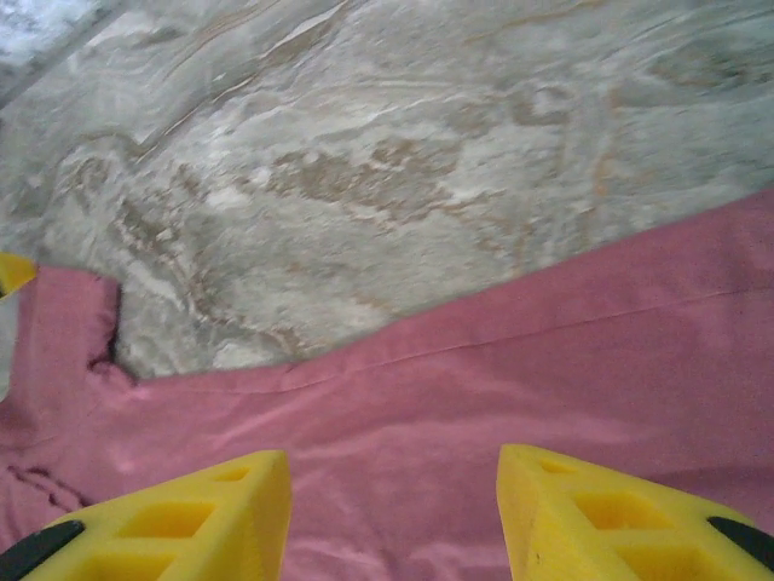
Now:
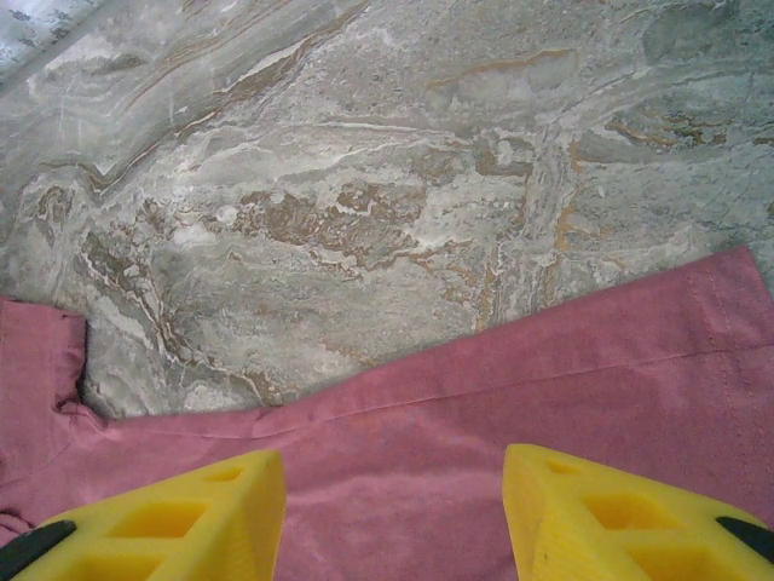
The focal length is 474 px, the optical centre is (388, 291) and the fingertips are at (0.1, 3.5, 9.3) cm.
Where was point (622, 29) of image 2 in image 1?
out of view
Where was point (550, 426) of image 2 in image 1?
[586, 370]
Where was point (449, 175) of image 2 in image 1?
[485, 127]
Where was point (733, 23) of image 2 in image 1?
out of view
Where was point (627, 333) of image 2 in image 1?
[666, 274]
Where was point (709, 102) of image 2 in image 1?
[754, 41]
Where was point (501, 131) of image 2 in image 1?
[538, 82]
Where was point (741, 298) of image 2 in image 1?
out of view
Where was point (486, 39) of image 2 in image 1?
out of view
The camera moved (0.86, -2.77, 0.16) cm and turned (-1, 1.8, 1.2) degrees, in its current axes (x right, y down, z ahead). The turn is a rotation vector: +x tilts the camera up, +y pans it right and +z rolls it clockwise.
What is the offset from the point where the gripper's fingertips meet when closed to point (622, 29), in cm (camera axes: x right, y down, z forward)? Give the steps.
Match in image 1: out of view, so can't triangulate
Depth ≈ 18.8 cm
Right of the camera ≈ 9.4 cm
Down from the camera ≈ -10.5 cm
From the fingertips = (right, down, depth) − fingertips = (9.4, -10.5, 18.8) − (0.1, 3.5, 9.3) = (9.3, -14.0, 9.5) cm
Would closing now pinch that exact spot? no
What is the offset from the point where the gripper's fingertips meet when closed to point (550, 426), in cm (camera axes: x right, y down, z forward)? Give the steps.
Match in image 1: (586, 370)
Lens distortion: small
Without the rotation = (586, 370) rotated by (1, -1.8, -1.2) degrees = (570, 357)
Disparity in y = 357 − 426 = -69 px
Pixels from centre = 357 − 291 = 66 px
Depth = (focal length × move down − pixels from centre × move ahead) ÷ disparity = (474 × (-2.77) − 66 × 0.16) ÷ (-69) = (-1312.98 − 10.56) ÷ (-69) = -1323.54 ÷ (-69) = 19.2 cm
Right of the camera = (x − centre x) × depth ÷ focal length = (550 − 388) × 19.2 ÷ 474 = 6.6 cm
Down from the camera = (y − centre y) × depth ÷ focal length = (426 − 291) × 19.2 ÷ 474 = 5.5 cm
From the fingertips = (right, down, depth) − fingertips = (6.6, 5.5, 19.2) − (0.1, 3.5, 9.3) = (6.5, 2.0, 9.9) cm
Would closing now pinch that exact spot? no
